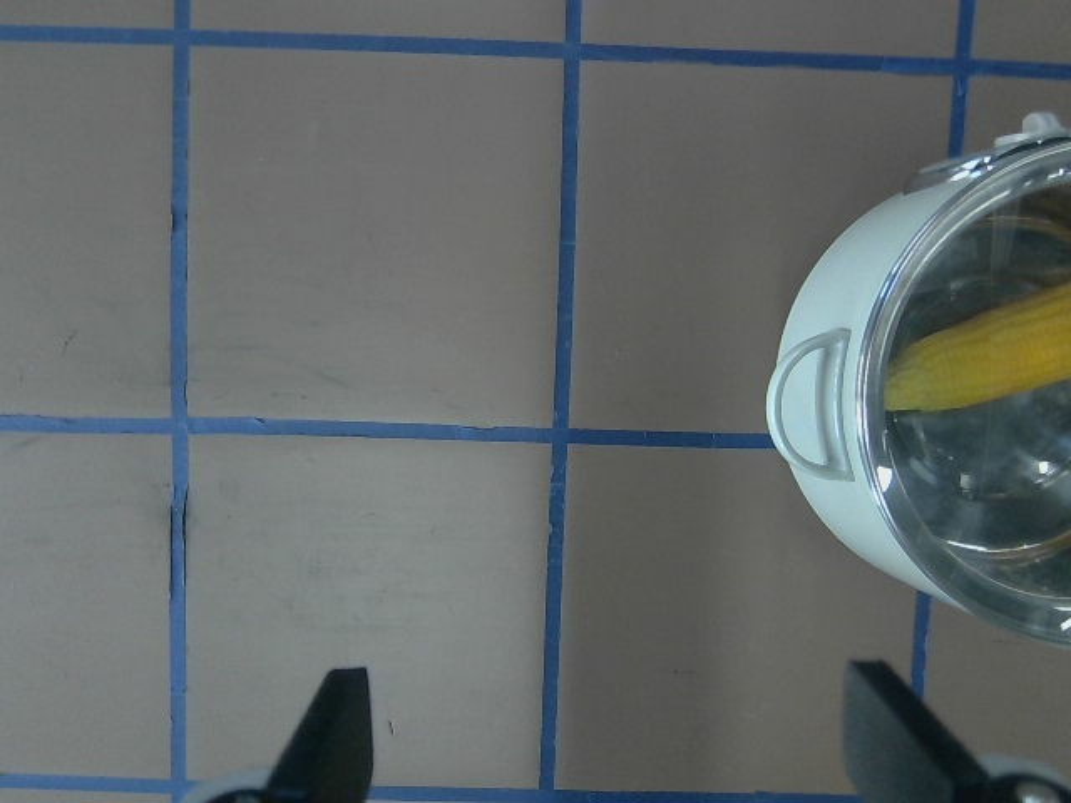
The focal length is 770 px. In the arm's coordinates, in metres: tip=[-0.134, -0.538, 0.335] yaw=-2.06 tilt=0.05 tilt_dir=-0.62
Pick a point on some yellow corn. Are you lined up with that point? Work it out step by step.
Yellow corn: pixel (1009, 350)
Where the gripper would land: (556, 467)
Error right in the image ≈ 0.232 m
Error up in the image ≈ 0.070 m
Image right, in the arm's axes = (cos(yaw), sin(yaw)) = (cos(-2.06), sin(-2.06)) = (-0.470, -0.883)
Image up, in the arm's axes = (-sin(yaw), cos(yaw)) = (0.883, -0.470)
Move = error right × image right + error up × image up = 0.232 × (-0.470, -0.883) + 0.070 × (0.883, -0.470) = (-0.047, -0.238) m
Target = tip + move = (-0.134, -0.538) + (-0.047, -0.238) = (-0.181, -0.776) m
Length of the move = √((-0.047)² + (-0.238)²) = 0.243 m
Lined up (within 0.02 m)? 0.243 ≥ 0.02, so no
